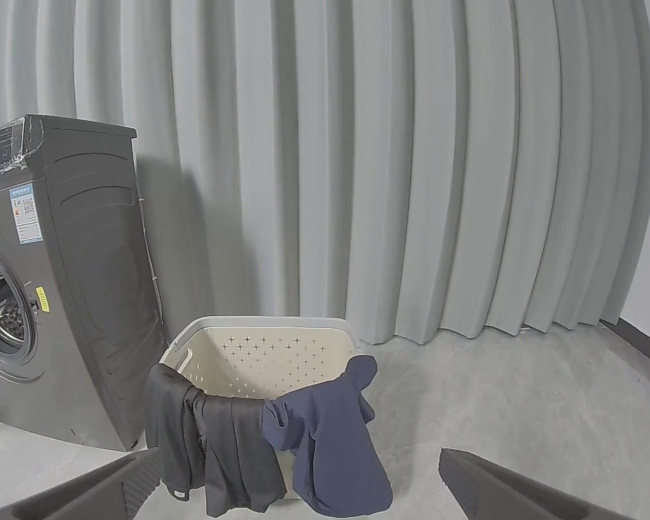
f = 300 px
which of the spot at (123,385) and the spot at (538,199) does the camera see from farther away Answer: The spot at (538,199).
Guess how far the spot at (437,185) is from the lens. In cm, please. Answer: 103.7cm.
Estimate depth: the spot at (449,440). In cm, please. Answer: 72.9cm.
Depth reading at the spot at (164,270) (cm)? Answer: 101.4cm.
